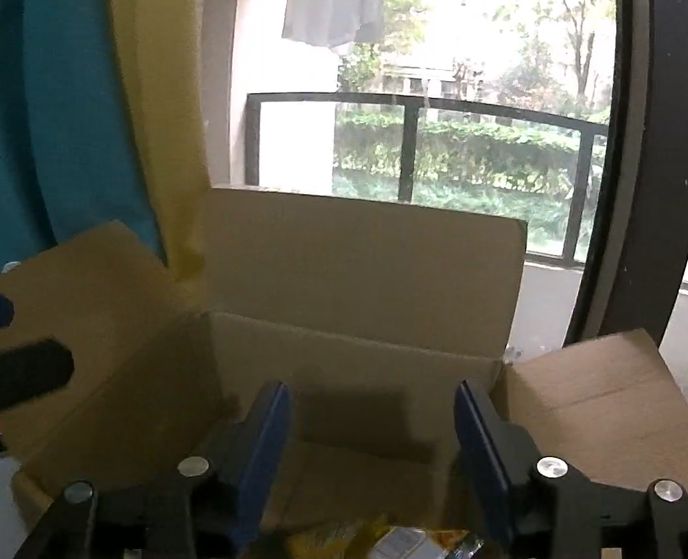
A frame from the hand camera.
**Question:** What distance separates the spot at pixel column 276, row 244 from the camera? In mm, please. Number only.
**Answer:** 334

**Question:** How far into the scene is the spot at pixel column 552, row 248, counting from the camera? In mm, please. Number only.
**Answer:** 1617

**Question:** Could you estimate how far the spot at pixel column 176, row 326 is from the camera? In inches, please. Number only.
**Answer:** 13.1

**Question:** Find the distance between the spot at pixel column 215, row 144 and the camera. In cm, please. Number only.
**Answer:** 176.6

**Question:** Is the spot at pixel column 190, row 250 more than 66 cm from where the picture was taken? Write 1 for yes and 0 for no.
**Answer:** 0

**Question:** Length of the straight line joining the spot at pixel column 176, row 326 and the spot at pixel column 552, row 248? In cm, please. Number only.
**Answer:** 166.7

